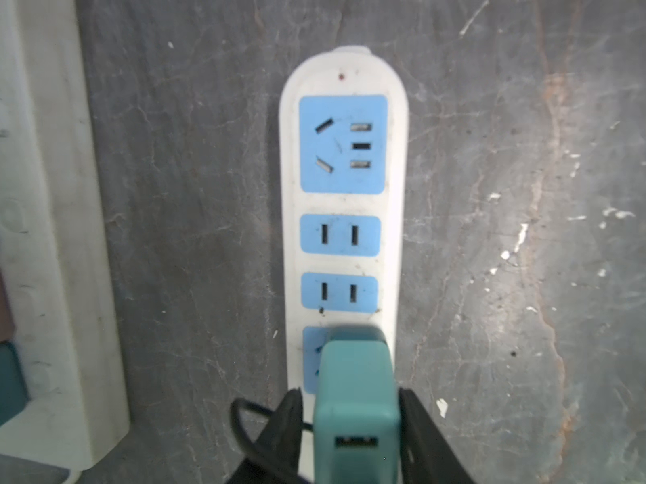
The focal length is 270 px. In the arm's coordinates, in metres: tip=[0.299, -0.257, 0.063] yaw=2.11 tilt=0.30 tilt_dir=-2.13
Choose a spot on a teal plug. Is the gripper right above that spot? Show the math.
Teal plug: at (355, 407)
Where the gripper would land: (352, 397)
Offset right in the image ~ 0.003 m
Offset up in the image ~ 0.009 m (as if seen from straight overhead; perspective puts the point's pixel below the landing spot)
Image right, in the arm's axes = (cos(yaw), sin(yaw)) = (cos(2.11), sin(2.11)) = (-0.513, 0.858)
Image up, in the arm's axes = (-sin(yaw), cos(yaw)) = (-0.858, -0.513)
Move = offset right * image right + offset up * image up = 0.003 * (-0.513, 0.858) + 0.009 * (-0.858, -0.513) = (-0.009, -0.002) m
Target = tip + move = (0.299, -0.257) + (-0.009, -0.002) = (0.290, -0.259) m
Distance to move = sqrt((-0.009)**2 + (-0.002)**2) = 0.009 m
Lined up (within 0.02 m)? 0.009 < 0.02, so yes
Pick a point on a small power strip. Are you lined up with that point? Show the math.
Small power strip: at (345, 103)
Where the gripper would land: (352, 397)
Offset right in the image ~ -0.006 m
Offset up in the image ~ 0.097 m
Image right, in the arm's axes = (cos(yaw), sin(yaw)) = (cos(2.11), sin(2.11)) = (-0.513, 0.858)
Image up, in the arm's axes = (-sin(yaw), cos(yaw)) = (-0.858, -0.513)
Move = offset right * image right + offset up * image up = -0.006 * (-0.513, 0.858) + 0.097 * (-0.858, -0.513) = (-0.080, -0.055) m
Target = tip + move = (0.299, -0.257) + (-0.080, -0.055) = (0.219, -0.312) m
Distance to move = sqrt((-0.080)**2 + (-0.055)**2) = 0.097 m
Lined up (within 0.02 m)? 0.097 >= 0.02, so no
